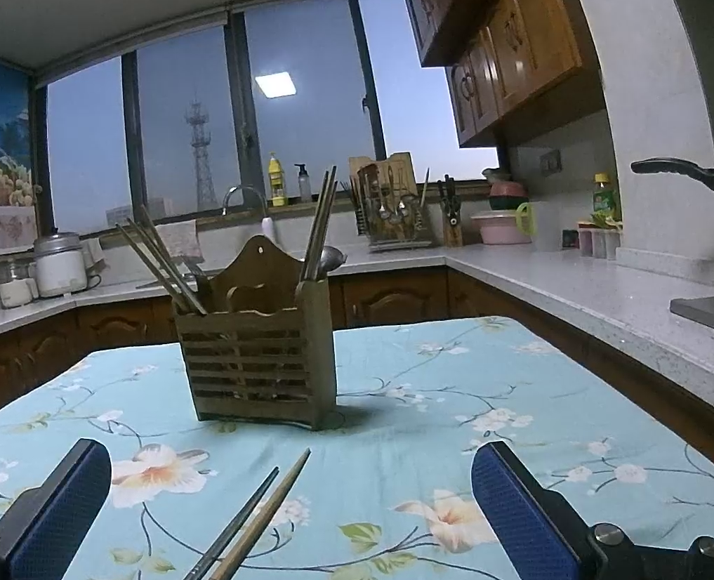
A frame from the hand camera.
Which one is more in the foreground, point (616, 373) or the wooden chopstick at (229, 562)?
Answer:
the wooden chopstick at (229, 562)
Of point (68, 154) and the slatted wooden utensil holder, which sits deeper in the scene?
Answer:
point (68, 154)
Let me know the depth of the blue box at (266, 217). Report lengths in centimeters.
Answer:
can't see any blue box
